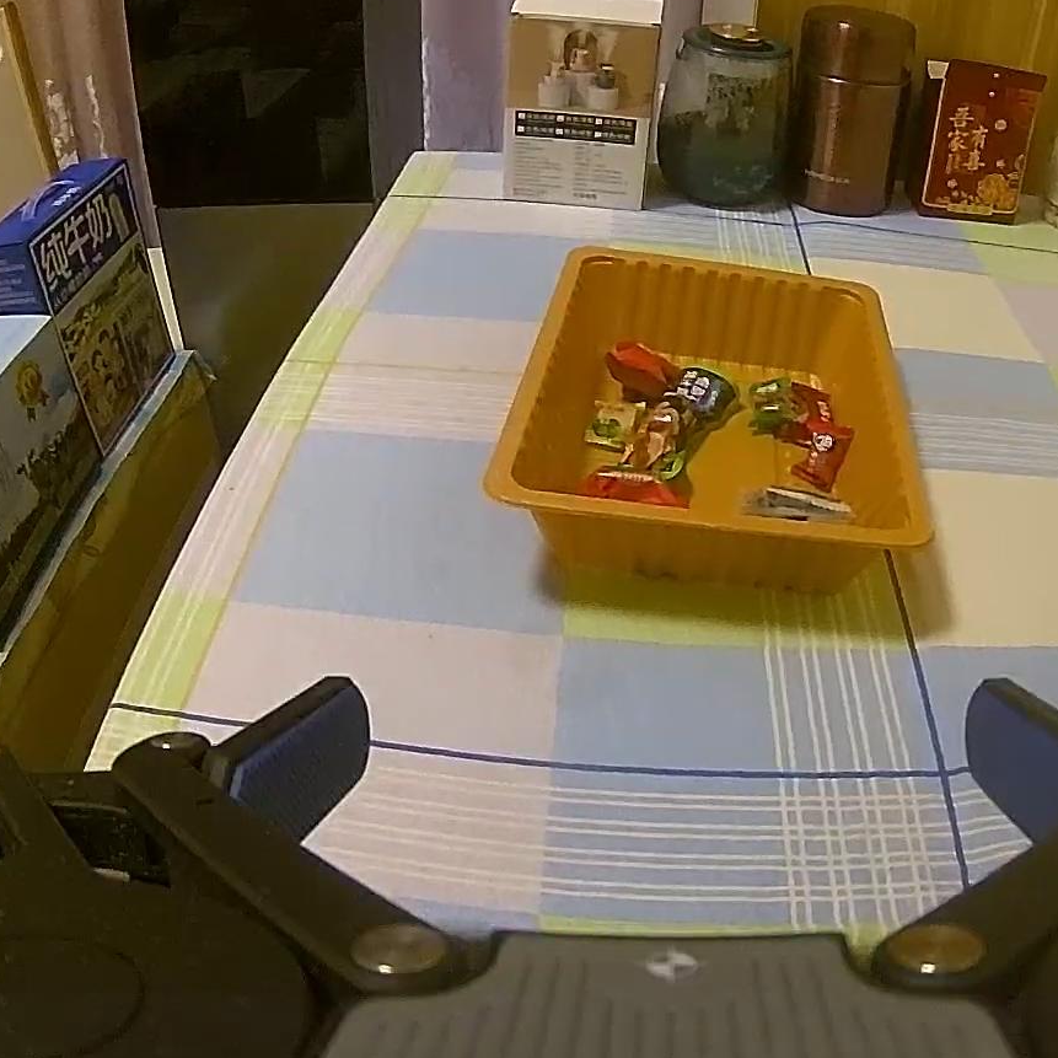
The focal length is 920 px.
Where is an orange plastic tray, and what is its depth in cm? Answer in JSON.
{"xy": [751, 326], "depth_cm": 62.7}
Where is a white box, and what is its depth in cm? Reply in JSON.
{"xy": [580, 92], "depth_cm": 75.7}
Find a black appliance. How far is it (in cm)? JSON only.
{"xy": [273, 15], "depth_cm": 86.5}
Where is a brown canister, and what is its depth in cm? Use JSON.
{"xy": [853, 59], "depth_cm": 77.7}
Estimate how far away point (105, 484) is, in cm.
87.7
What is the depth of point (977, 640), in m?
0.448
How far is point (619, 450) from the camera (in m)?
0.548
